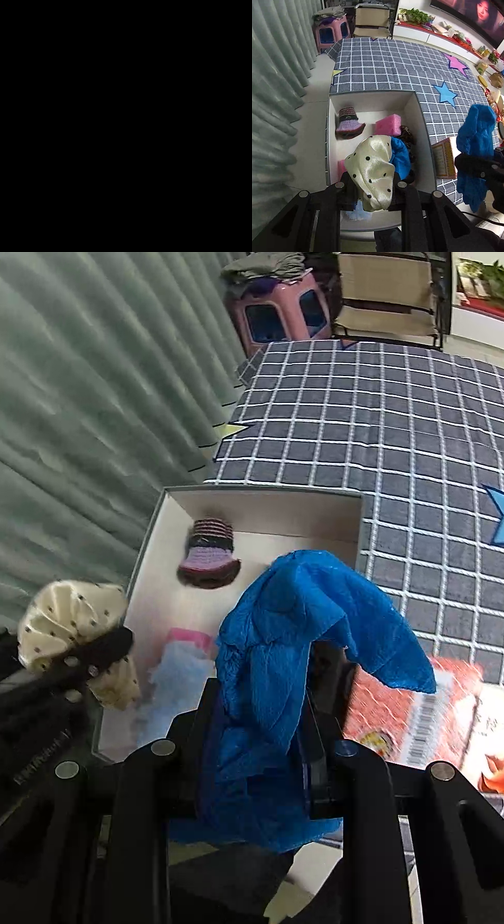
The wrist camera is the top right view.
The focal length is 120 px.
- The cream polka-dot scrunchie @ (373, 167) or the small knitted purple hat @ (348, 124): which one is farther away from the camera?
- The small knitted purple hat.
- Distance of the surface at (347, 146) from the lens in meters?
- About 0.298 meters.
- Give me the direct distance from the pink sponge @ (388, 124) to the cream polka-dot scrunchie @ (373, 167). Answer in meters.
- About 0.215 meters.
- Give me the range from the camera to the surface at (417, 146). Answer in meters.
- About 0.282 meters.
- Determine whether the surface at (419, 143) is positioned at a distance of less than 0.43 meters from the camera. Reply YES or NO.
- YES.
